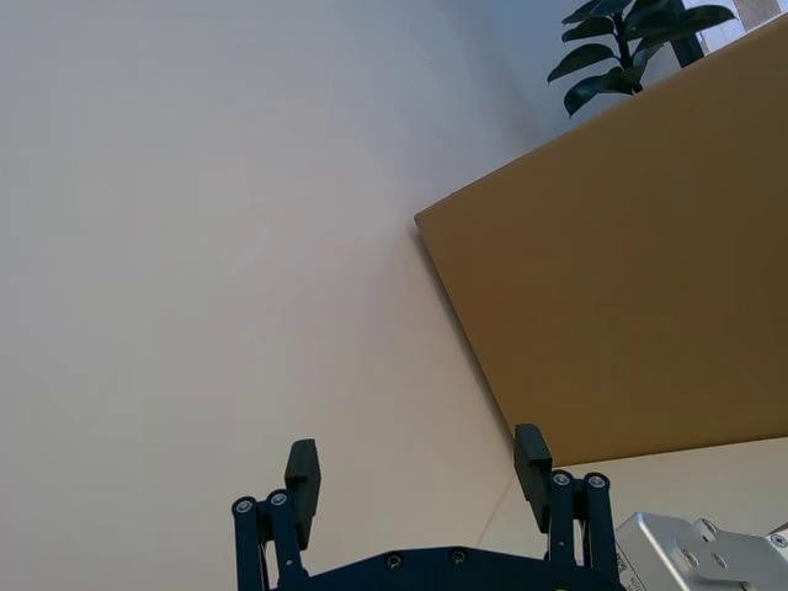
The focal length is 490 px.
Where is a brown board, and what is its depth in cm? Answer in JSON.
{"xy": [629, 283], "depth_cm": 72.5}
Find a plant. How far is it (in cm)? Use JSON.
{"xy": [629, 37], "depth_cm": 151.0}
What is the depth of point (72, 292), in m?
0.419
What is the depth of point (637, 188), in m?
0.695
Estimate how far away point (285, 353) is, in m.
0.579
